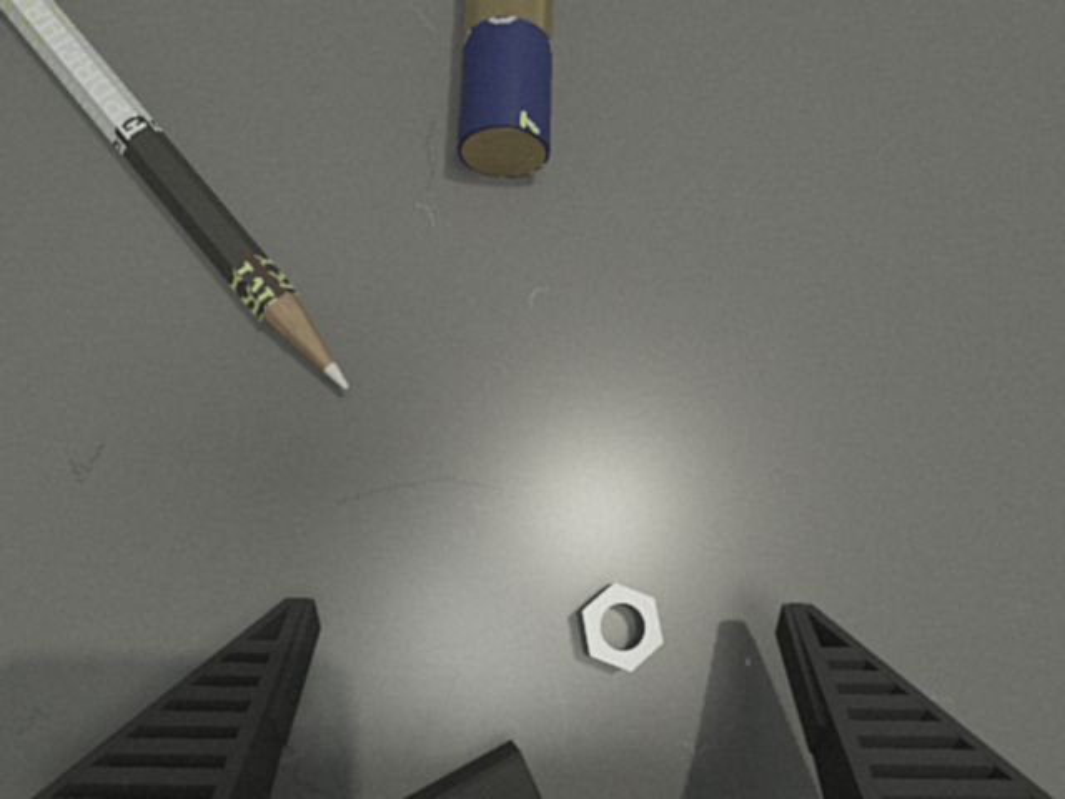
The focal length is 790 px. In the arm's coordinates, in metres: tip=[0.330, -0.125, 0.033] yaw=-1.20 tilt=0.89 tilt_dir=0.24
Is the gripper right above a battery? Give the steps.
Battery: at (506, 87)
Going straight down, the gripper lands at: (538, 615)
Gap right in the picture: about -0.009 m
Gap up in the picture: about 0.095 m
Picture right, in the arm's axes = (cos(yaw), sin(yaw)) = (cos(-1.20), sin(-1.20)) = (0.362, -0.932)
Picture up, in the arm's axes = (-sin(yaw), cos(yaw)) = (0.932, 0.362)
Move = gap right * picture right + gap up * picture up = -0.009 * (0.362, -0.932) + 0.095 * (0.932, 0.362) = (0.085, 0.043) m
Target = tip + move = (0.330, -0.125) + (0.085, 0.043) = (0.415, -0.082) m
Length of the move = sqrt(0.085^2 + 0.043^2) = 0.095 m
Lined up (within 0.02 m)? 0.095 >= 0.02, so no
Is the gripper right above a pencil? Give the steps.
Pencil: at (170, 177)
Going straight down, the gripper lands at: (538, 615)
Gap right in the picture: about -0.070 m
Gap up in the picture: about 0.077 m
Picture right, in the arm's axes = (cos(yaw), sin(yaw)) = (cos(-1.20), sin(-1.20)) = (0.362, -0.932)
Picture up, in the arm's axes = (-sin(yaw), cos(yaw)) = (0.932, 0.362)
Move = gap right * picture right + gap up * picture up = -0.070 * (0.362, -0.932) + 0.077 * (0.932, 0.362) = (0.046, 0.093) m
Target = tip + move = (0.330, -0.125) + (0.046, 0.093) = (0.376, -0.032) m
Length of the move = sqrt(0.046^2 + 0.093^2) = 0.104 m
Lined up (within 0.02 m)? 0.104 >= 0.02, so no
